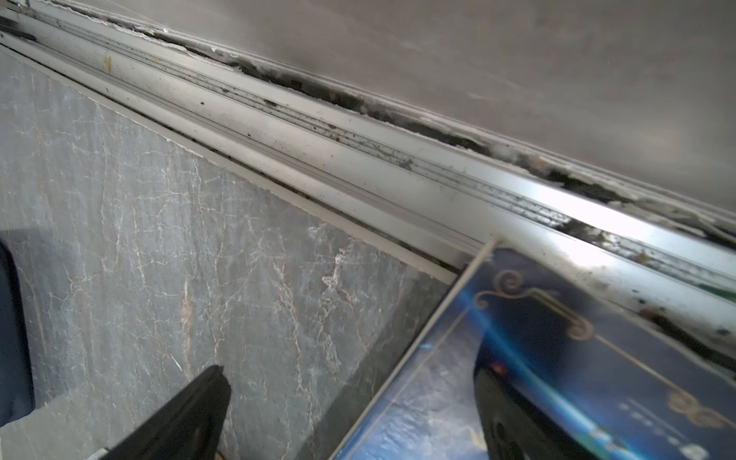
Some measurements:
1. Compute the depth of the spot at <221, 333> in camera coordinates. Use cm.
17.6
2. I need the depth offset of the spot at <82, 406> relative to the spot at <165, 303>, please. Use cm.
9.2
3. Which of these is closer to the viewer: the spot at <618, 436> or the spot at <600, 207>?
spot at <618, 436>
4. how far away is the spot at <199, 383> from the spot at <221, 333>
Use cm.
10.3
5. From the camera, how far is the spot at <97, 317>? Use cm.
24.0
